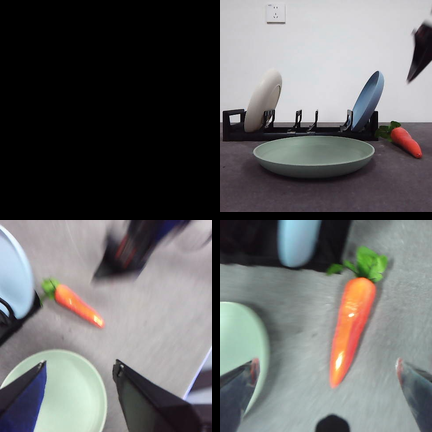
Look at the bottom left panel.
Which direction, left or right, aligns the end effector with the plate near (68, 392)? For the plate near (68, 392), it's left.
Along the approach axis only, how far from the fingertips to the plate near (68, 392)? Roughly 20 centimetres ahead of the tips.
